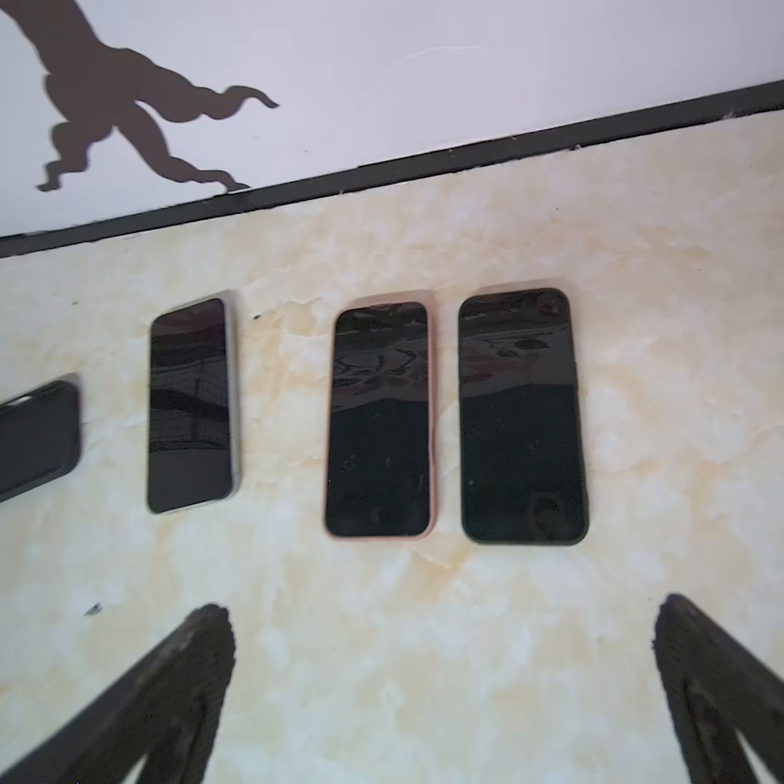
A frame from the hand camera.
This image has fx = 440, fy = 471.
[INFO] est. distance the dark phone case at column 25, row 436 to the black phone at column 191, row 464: 16.6 centimetres
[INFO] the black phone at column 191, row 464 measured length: 14.6 centimetres
